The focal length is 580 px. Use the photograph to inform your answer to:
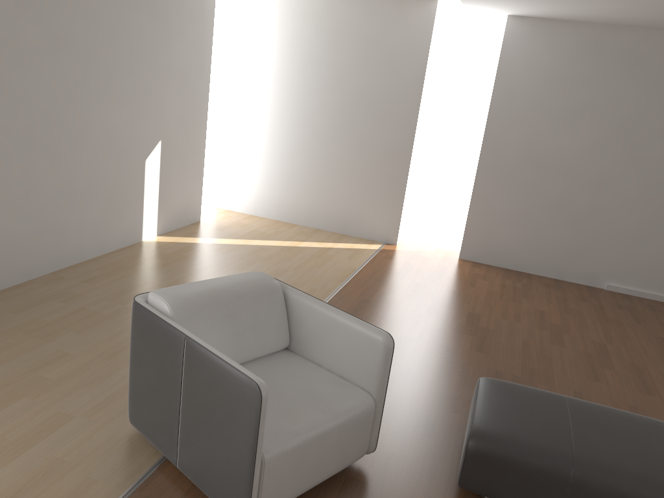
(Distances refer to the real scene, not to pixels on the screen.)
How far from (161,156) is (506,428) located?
4.14 m

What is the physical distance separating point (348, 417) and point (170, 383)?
74 cm

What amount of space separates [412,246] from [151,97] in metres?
3.18

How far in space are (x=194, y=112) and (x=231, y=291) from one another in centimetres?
368

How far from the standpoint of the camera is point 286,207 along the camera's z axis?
6.81 m

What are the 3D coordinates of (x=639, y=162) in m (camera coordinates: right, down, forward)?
(2.96, -0.84, 5.55)

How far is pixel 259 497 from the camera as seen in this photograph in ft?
6.92

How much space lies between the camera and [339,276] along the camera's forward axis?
5.19 m

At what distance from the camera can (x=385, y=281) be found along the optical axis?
5235 mm

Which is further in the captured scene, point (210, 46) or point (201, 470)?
point (210, 46)

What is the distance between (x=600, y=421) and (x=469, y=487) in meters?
0.69

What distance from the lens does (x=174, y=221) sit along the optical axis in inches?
232

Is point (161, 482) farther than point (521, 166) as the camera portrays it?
No

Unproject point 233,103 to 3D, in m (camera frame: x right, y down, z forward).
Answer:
(-1.16, -1.70, 6.72)

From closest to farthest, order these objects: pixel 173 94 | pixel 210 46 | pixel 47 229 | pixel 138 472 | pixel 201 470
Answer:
pixel 201 470 < pixel 138 472 < pixel 47 229 < pixel 173 94 < pixel 210 46

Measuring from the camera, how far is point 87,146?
14.7ft

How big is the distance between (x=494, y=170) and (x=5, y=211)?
446 cm

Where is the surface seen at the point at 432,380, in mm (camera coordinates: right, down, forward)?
(618, 808, 3522)

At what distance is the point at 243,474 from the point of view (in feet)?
6.76

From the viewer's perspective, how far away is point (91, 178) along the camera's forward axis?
459cm

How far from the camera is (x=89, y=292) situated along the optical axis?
163 inches

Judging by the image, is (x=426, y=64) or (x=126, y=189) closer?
(x=126, y=189)

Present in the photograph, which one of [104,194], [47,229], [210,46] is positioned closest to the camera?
[47,229]
